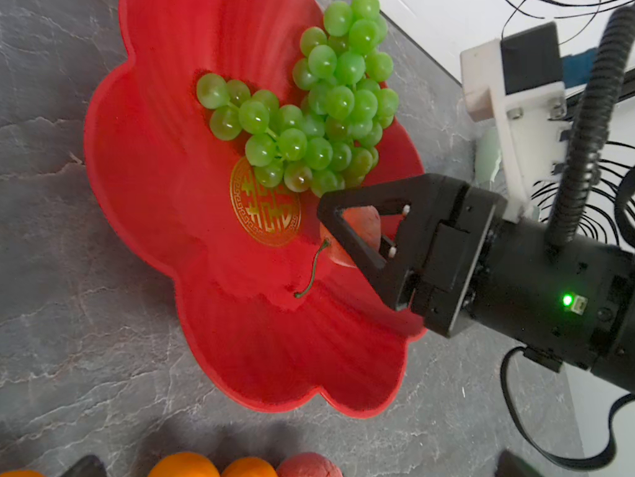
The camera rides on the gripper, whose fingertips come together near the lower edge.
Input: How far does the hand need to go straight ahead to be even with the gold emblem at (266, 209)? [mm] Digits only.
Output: 186
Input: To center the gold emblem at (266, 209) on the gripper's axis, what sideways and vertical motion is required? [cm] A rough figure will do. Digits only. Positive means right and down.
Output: [-2, 2]
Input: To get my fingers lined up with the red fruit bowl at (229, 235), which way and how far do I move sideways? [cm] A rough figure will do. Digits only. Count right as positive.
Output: -4
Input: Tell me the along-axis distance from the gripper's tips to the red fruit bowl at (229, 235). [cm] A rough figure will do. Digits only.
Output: 16
